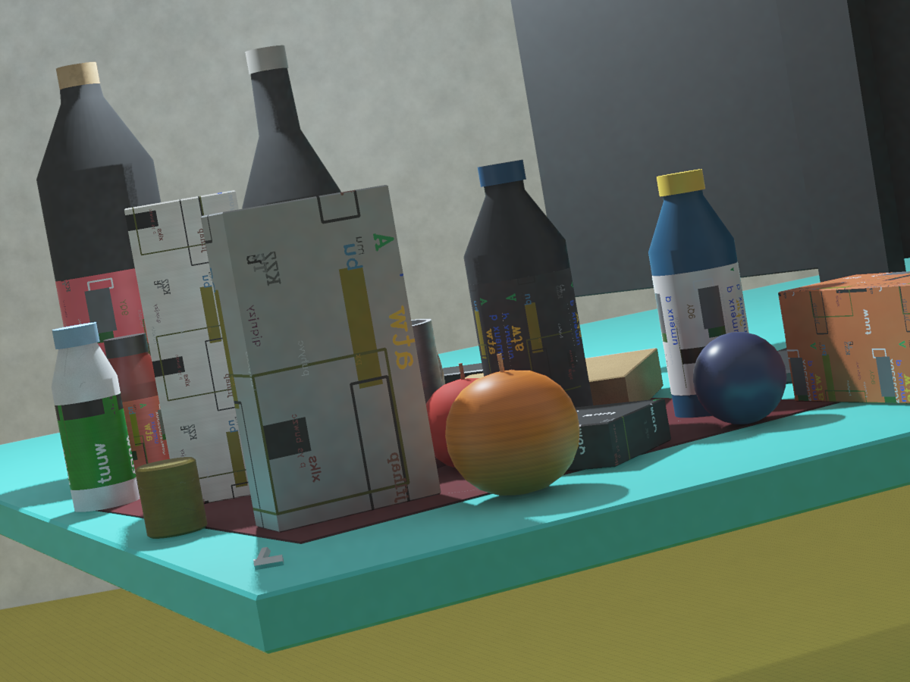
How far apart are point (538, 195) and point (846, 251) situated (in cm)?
319.4

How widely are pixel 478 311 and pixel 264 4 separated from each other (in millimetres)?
3364

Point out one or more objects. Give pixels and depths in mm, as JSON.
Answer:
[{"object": "ball", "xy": [739, 378], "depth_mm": 1202}, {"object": "bottle", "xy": [692, 283], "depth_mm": 1287}]

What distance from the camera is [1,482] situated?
1.634m

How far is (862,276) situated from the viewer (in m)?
1.291

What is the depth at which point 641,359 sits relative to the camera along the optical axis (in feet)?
4.692

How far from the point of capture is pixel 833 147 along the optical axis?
4.615 feet

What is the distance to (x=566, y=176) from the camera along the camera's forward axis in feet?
5.221

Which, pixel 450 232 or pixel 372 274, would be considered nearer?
pixel 372 274

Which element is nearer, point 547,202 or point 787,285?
point 547,202

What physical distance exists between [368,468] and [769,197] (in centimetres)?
47.3

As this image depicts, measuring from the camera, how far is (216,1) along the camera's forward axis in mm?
4537

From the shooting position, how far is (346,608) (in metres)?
0.967

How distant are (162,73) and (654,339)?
283.4 centimetres

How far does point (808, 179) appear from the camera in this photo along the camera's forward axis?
1423 millimetres

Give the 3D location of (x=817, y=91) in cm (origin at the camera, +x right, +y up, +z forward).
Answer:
(25.4, 17.5, 140.7)

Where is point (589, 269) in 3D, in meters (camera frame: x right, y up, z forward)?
(0.107, 0.057, 1.592)

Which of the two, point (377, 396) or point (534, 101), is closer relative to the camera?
point (377, 396)
